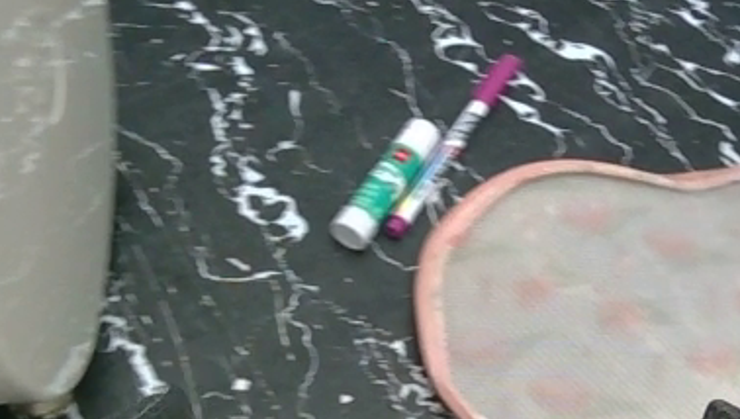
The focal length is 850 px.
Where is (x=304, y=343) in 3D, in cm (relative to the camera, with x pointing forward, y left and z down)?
(40.4, 3.0, 6.4)

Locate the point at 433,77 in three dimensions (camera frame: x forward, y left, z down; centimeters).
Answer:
(50.3, -3.8, -7.5)

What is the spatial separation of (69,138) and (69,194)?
0.022 m

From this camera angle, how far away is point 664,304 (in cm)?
42.4

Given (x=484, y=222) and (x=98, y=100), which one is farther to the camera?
(x=484, y=222)

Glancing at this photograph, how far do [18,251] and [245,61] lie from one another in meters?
0.250

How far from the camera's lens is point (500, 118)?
0.490m

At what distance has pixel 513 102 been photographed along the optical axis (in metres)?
0.497

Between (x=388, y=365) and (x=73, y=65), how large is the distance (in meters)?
0.186

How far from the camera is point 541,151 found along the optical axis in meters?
0.478

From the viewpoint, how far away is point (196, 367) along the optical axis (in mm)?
395

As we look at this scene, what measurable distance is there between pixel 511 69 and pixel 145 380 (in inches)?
10.53

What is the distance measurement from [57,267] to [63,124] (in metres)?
0.056

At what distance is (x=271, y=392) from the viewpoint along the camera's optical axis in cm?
38.9

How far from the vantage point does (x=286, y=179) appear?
458 mm

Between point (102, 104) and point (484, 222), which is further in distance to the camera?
point (484, 222)

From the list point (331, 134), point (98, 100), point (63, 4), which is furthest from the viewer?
point (331, 134)

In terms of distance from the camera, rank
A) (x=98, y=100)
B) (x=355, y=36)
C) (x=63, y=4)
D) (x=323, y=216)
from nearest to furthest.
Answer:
(x=63, y=4)
(x=98, y=100)
(x=323, y=216)
(x=355, y=36)

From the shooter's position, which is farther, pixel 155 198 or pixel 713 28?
pixel 713 28

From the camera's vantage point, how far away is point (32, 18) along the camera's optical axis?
0.299 metres

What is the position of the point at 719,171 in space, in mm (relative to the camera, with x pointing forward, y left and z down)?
(473, -200, -22)

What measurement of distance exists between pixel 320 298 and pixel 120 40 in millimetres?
199

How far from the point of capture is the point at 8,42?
27.6cm
